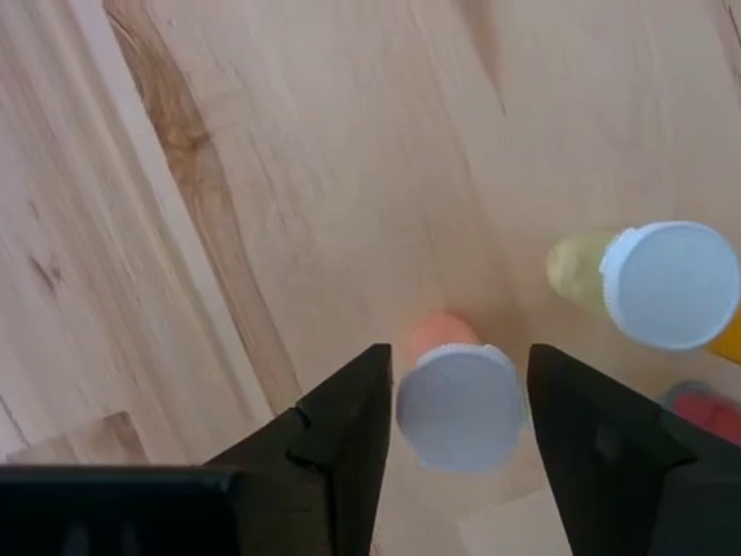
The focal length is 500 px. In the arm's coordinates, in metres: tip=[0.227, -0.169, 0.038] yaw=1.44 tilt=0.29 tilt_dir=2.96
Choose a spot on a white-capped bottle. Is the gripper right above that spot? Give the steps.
White-capped bottle: at (459, 405)
Where the gripper would land: (469, 369)
Gap right in the picture ≈ -0.003 m
Gap up in the picture ≈ -0.005 m
Picture right, in the arm's axes = (cos(yaw), sin(yaw)) = (cos(1.44), sin(1.44)) = (0.130, 0.991)
Picture up, in the arm's axes = (-sin(yaw), cos(yaw)) = (-0.991, 0.130)
Move = gap right × picture right + gap up × picture up = -0.003 × (0.130, 0.991) + (-0.005) × (-0.991, 0.130) = (0.005, -0.004) m
New position = tip + move = (0.227, -0.169) + (0.005, -0.004) = (0.232, -0.173) m
Distance to move = √(0.005² + (-0.004)²) = 0.006 m
Lined up (within 0.02 m)? 0.006 < 0.02, so yes
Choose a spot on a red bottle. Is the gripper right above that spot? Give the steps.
Red bottle: at (724, 417)
Where the gripper would land: (469, 369)
Gap right in the picture ≈ 0.083 m
Gap up in the picture ≈ -0.025 m
Picture right, in the arm's axes = (cos(yaw), sin(yaw)) = (cos(1.44), sin(1.44)) = (0.130, 0.991)
Picture up, in the arm's axes = (-sin(yaw), cos(yaw)) = (-0.991, 0.130)
Move = gap right × picture right + gap up × picture up = 0.083 × (0.130, 0.991) + (-0.025) × (-0.991, 0.130) = (0.036, 0.079) m
New position = tip + move = (0.227, -0.169) + (0.036, 0.079) = (0.263, -0.090) m
Distance to move = √(0.036² + 0.079²) = 0.087 m
Lined up (within 0.02 m)? 0.087 ≥ 0.02, so no
